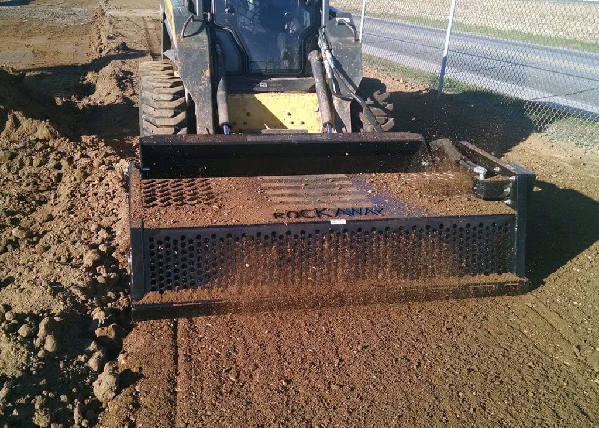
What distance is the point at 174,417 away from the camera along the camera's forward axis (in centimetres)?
318

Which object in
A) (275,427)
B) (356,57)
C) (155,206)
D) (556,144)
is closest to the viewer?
(275,427)

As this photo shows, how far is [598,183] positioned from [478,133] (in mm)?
2449

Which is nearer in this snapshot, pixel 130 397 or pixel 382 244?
pixel 130 397

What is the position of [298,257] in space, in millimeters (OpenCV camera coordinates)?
(-10, 295, 4012)

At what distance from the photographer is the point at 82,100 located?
10.4 metres

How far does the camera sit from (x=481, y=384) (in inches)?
136

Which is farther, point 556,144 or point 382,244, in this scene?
point 556,144

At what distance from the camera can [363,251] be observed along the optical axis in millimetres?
4078

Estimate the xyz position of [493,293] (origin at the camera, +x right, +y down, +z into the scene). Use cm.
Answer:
(140, 57, 424)

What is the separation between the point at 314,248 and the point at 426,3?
46.5 ft

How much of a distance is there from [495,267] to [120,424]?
2738 mm

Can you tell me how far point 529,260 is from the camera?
501 cm

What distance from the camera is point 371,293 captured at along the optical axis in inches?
160

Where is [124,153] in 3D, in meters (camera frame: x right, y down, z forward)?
(-2.20, -0.76, 7.39)

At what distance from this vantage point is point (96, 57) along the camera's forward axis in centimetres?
1480

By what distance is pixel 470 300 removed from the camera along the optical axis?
436 cm

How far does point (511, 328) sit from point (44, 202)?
15.5 feet

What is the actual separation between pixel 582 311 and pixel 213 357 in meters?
2.68

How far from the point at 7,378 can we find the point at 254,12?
4.37 metres

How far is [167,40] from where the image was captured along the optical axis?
878 cm

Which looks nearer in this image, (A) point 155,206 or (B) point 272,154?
(A) point 155,206

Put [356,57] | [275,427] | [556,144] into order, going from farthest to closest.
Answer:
[556,144] → [356,57] → [275,427]
